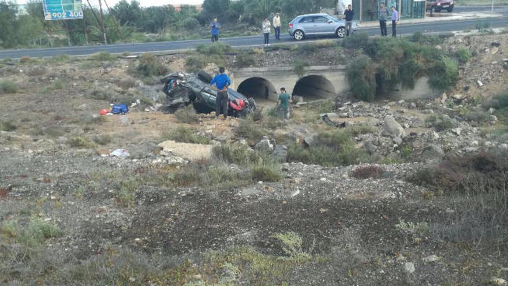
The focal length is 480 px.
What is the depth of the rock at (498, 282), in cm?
517.6
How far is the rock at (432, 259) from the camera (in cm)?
566.0
